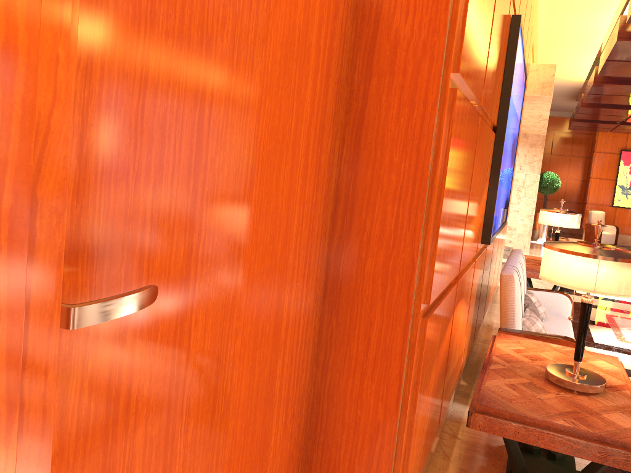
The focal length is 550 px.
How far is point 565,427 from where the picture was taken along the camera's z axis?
217 centimetres

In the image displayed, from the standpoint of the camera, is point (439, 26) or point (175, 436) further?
point (439, 26)

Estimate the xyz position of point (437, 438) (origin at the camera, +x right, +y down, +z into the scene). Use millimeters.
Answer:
(700, 1291, 3143)

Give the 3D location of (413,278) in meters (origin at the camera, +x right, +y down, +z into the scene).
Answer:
(0.33, 0.21, 1.85)

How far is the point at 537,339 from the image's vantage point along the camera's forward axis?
11.6 feet

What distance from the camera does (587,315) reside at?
259cm

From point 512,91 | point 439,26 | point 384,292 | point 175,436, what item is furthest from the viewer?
point 512,91

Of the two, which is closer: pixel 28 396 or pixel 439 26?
pixel 28 396

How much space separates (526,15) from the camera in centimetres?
483

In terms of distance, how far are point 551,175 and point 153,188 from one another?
15.6 m

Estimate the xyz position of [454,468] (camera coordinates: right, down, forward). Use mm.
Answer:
(741, 1356, 2910)

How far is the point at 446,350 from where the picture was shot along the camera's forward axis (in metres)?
2.56

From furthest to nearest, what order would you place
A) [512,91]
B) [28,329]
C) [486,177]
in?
[512,91]
[486,177]
[28,329]

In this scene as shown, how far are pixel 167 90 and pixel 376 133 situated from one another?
98 cm

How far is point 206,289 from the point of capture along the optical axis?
125cm

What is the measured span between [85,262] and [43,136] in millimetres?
571

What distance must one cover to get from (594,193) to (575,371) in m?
16.1

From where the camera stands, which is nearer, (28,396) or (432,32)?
(28,396)

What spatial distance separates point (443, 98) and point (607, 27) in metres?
8.60

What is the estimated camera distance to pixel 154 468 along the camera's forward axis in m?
1.15

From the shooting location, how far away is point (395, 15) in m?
1.83

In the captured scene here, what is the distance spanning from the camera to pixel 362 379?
1934 mm

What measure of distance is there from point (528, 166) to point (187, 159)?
1323cm
